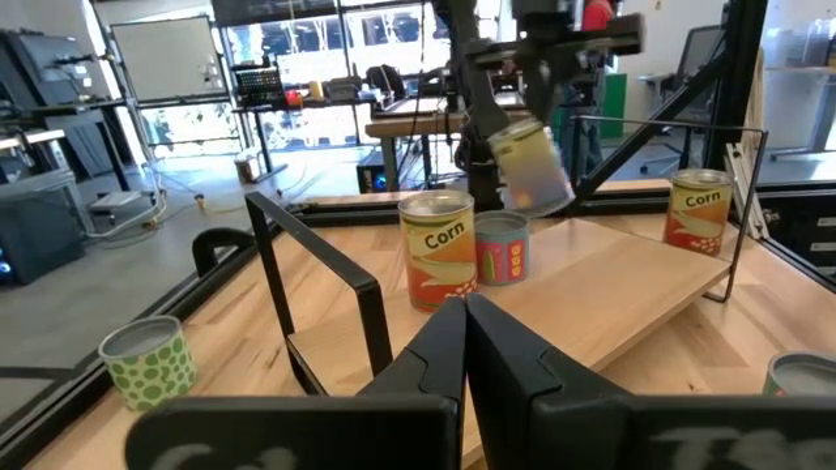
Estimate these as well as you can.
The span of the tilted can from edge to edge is 6.1 centimetres.
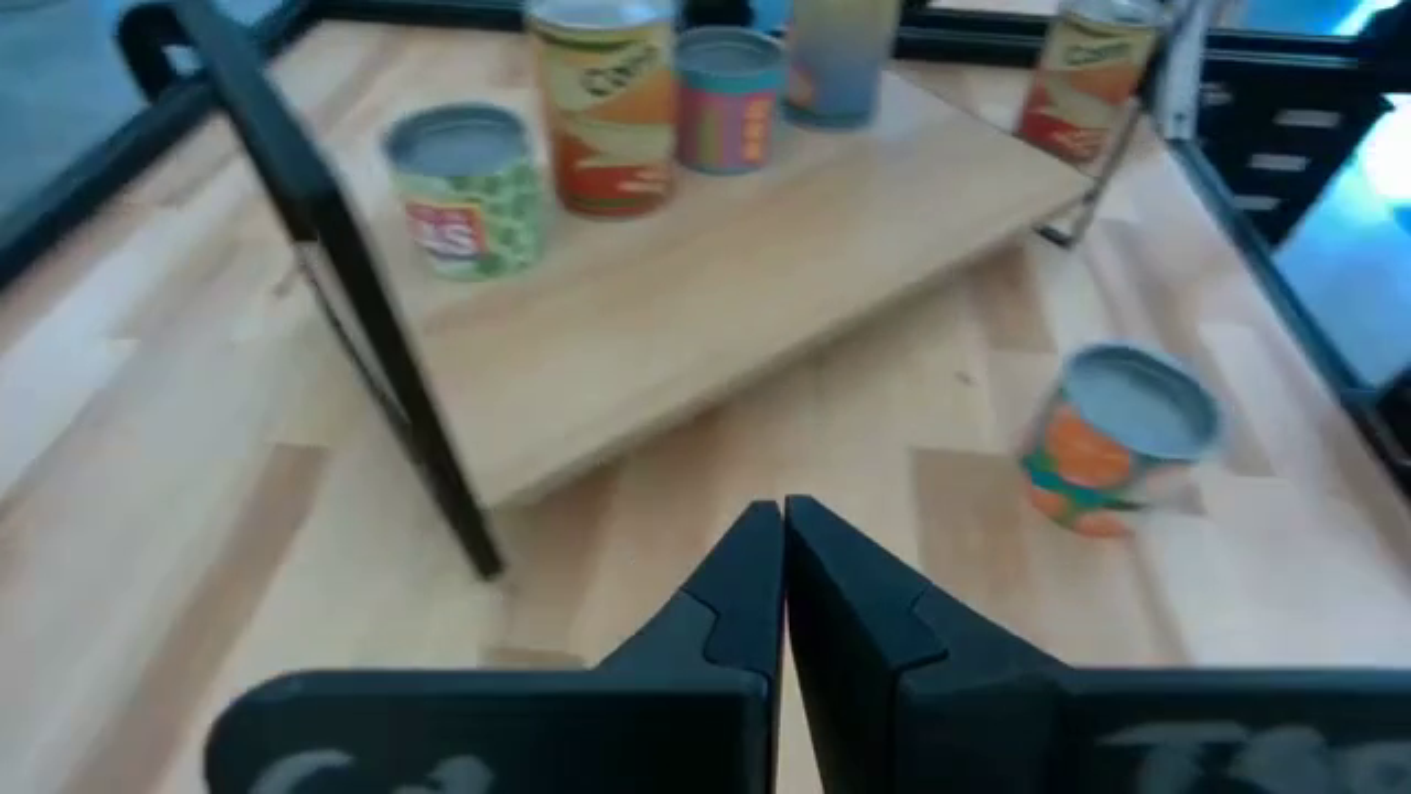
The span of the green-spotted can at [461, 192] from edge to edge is 6.1 centimetres.
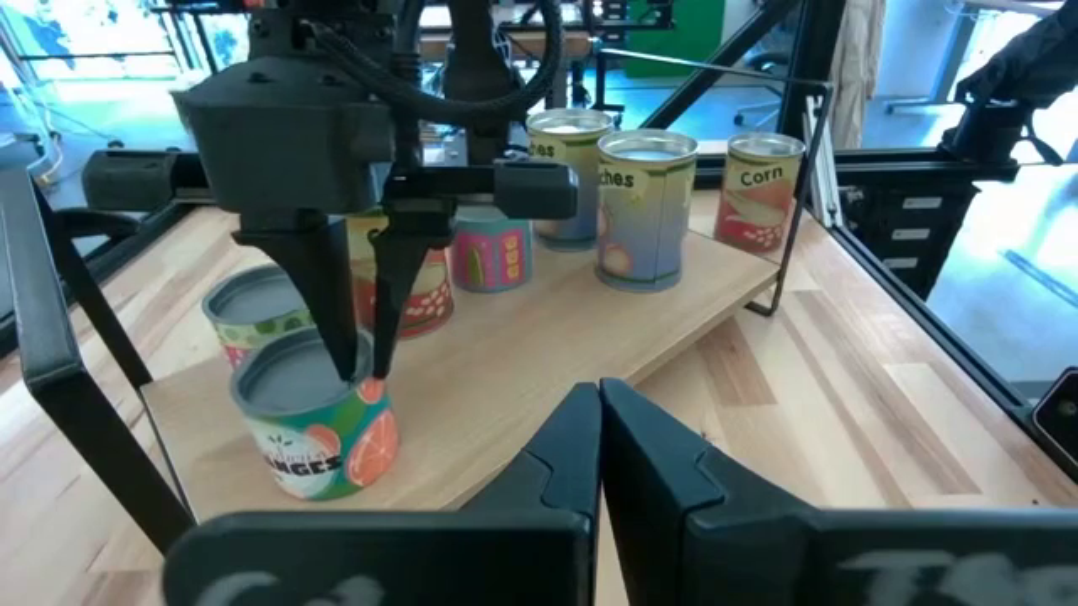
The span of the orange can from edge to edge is 5.7 centimetres.
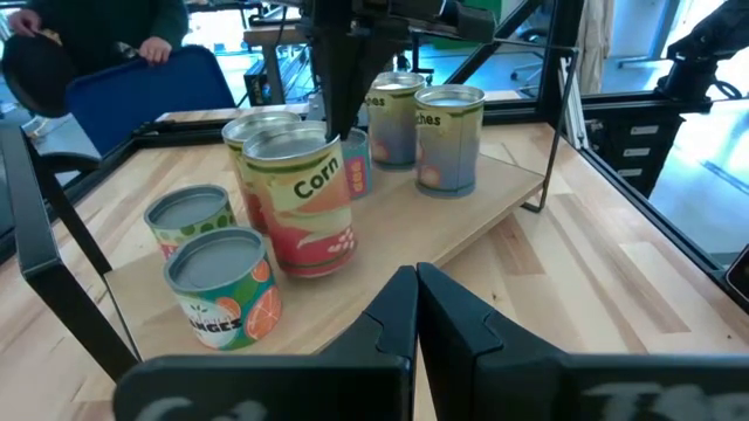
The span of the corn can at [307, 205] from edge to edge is 6.8 centimetres.
